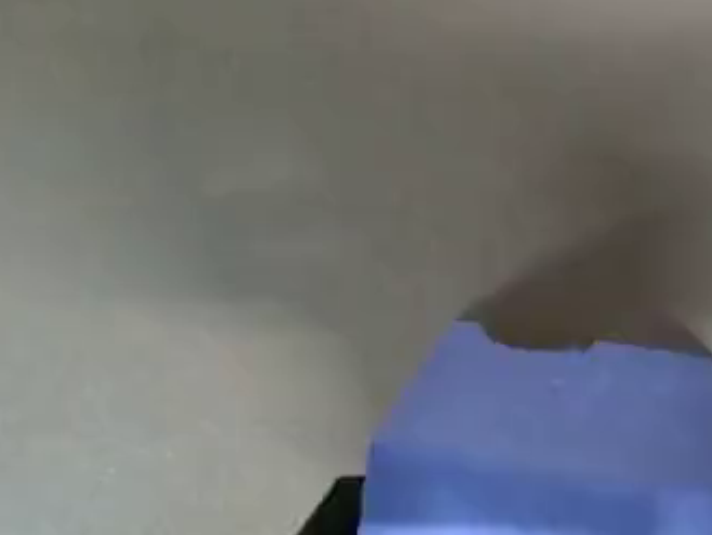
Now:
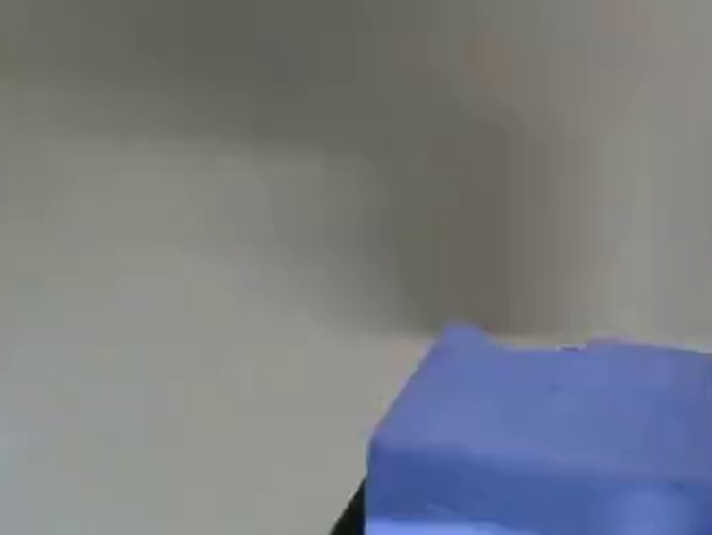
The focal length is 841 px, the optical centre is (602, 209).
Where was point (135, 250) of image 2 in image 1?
out of view
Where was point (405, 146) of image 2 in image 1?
out of view
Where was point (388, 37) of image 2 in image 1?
out of view
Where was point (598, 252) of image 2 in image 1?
[574, 103]
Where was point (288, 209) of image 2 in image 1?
[118, 68]
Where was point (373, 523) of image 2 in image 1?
on the gripper
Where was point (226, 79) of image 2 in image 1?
out of view
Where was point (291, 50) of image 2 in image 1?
out of view
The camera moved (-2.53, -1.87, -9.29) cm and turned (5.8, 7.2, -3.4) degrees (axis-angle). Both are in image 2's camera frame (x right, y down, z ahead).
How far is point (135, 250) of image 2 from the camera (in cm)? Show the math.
Match in image 1: out of view, so can't triangulate
Estimated depth: about 25.2 cm
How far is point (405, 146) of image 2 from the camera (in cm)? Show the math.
Match in image 1: out of view, so can't triangulate
Estimated depth: about 25.6 cm
